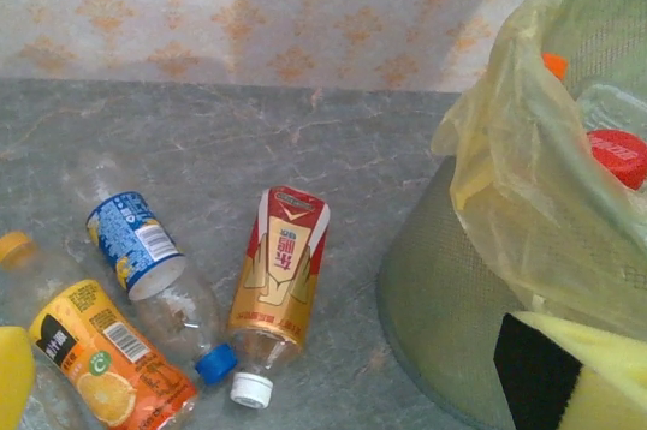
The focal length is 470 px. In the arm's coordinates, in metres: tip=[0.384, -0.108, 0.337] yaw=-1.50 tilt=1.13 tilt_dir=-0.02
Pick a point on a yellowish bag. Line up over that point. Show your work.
Yellowish bag: at (515, 186)
Spot straight below the gripper: below the picture
Error right in the picture ~ 0.135 m
Error up in the picture ~ 0.101 m
Picture right, in the arm's axes = (cos(yaw), sin(yaw)) = (cos(-1.50), sin(-1.50)) = (0.071, -0.997)
Picture up, in the arm's axes = (-sin(yaw), cos(yaw)) = (0.997, 0.071)
Move = error right * picture right + error up * picture up = 0.135 * (0.071, -0.997) + 0.101 * (0.997, 0.071) = (0.110, -0.127) m
Target = tip + move = (0.384, -0.108) + (0.110, -0.127) = (0.494, -0.235) m
Length of the move = sqrt(0.110**2 + (-0.127)**2) = 0.168 m
Lined up to begin with (within 0.02 m)? 0.168 >= 0.02, so no
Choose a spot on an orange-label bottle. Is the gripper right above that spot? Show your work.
Orange-label bottle: at (106, 366)
Spot straight below the gripper: below the picture
Error right in the picture ~ -0.061 m
Error up in the picture ~ 0.061 m
Picture right, in the arm's axes = (cos(yaw), sin(yaw)) = (cos(-1.50), sin(-1.50)) = (0.071, -0.997)
Picture up, in the arm's axes = (-sin(yaw), cos(yaw)) = (0.997, 0.071)
Move = error right * picture right + error up * picture up = -0.061 * (0.071, -0.997) + 0.061 * (0.997, 0.071) = (0.056, 0.065) m
Target = tip + move = (0.384, -0.108) + (0.056, 0.065) = (0.440, -0.043) m
Length of the move = sqrt(0.056**2 + 0.065**2) = 0.086 m
Lined up (within 0.02 m)? 0.086 >= 0.02, so no
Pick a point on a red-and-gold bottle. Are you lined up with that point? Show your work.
Red-and-gold bottle: at (280, 276)
Spot straight below the gripper: below the picture
Error right in the picture ~ 0.064 m
Error up in the picture ~ 0.136 m
Picture right, in the arm's axes = (cos(yaw), sin(yaw)) = (cos(-1.50), sin(-1.50)) = (0.071, -0.997)
Picture up, in the arm's axes = (-sin(yaw), cos(yaw)) = (0.997, 0.071)
Move = error right * picture right + error up * picture up = 0.064 * (0.071, -0.997) + 0.136 * (0.997, 0.071) = (0.140, -0.054) m
Target = tip + move = (0.384, -0.108) + (0.140, -0.054) = (0.524, -0.162) m
Length of the move = sqrt(0.140**2 + (-0.054)**2) = 0.150 m
Lined up (within 0.02 m)? 0.150 >= 0.02, so no
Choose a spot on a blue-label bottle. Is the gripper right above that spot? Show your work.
Blue-label bottle: at (136, 240)
Spot straight below the gripper: below the picture
Error right in the picture ~ -0.056 m
Error up in the picture ~ 0.160 m
Picture right, in the arm's axes = (cos(yaw), sin(yaw)) = (cos(-1.50), sin(-1.50)) = (0.071, -0.997)
Picture up, in the arm's axes = (-sin(yaw), cos(yaw)) = (0.997, 0.071)
Move = error right * picture right + error up * picture up = -0.056 * (0.071, -0.997) + 0.160 * (0.997, 0.071) = (0.156, 0.067) m
Target = tip + move = (0.384, -0.108) + (0.156, 0.067) = (0.540, -0.041) m
Length of the move = sqrt(0.156**2 + 0.067**2) = 0.170 m
Lined up (within 0.02 m)? 0.170 >= 0.02, so no
